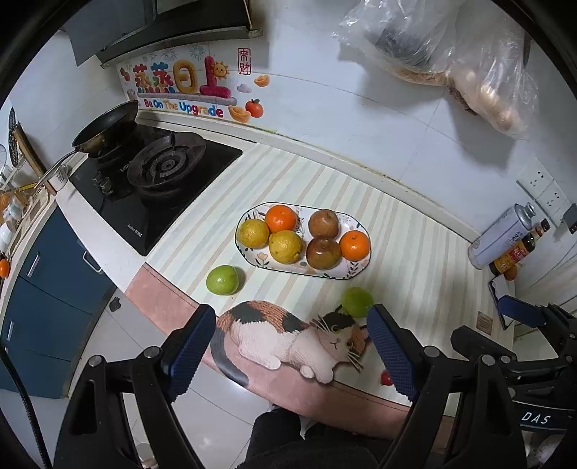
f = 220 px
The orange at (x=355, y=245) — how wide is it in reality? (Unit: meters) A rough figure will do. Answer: Something like 0.06 meters.
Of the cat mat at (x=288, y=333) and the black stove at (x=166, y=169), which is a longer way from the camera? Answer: The black stove is farther.
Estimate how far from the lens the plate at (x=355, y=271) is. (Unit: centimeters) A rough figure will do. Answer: It's roughly 42 centimeters from the lens.
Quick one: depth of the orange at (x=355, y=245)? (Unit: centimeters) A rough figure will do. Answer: The depth is 41 centimeters.
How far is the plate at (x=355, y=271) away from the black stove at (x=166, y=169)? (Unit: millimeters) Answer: Somewhere around 566 millimeters.
